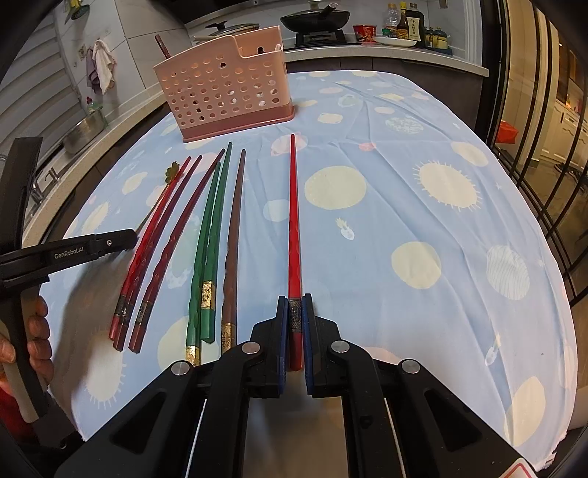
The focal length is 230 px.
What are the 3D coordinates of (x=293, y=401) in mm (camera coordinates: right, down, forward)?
(-1, 78, 96)

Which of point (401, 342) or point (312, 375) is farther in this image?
point (401, 342)

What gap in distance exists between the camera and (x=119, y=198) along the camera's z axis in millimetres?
256

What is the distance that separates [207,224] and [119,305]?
10.6 centimetres

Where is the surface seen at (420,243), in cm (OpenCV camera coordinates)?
(8.5, -0.2, 13.8)

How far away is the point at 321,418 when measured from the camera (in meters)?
0.09

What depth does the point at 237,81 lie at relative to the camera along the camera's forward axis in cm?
23.7

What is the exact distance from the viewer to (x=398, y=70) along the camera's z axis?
23.37 inches

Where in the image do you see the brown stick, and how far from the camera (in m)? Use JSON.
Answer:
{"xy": [233, 235], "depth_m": 0.167}

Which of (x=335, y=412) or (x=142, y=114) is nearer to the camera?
(x=335, y=412)

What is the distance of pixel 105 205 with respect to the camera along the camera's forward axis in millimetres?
260

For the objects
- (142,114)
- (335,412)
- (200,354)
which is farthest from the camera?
(142,114)

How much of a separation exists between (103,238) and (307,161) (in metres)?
0.20

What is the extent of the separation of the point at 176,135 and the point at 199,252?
1.071 feet

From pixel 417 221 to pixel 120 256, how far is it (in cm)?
27.1

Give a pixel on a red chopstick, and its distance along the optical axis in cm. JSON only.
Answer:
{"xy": [293, 224], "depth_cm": 16.5}

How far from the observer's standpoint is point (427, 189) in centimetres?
16.6

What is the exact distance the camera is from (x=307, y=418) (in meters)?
0.09

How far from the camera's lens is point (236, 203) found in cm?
18.9
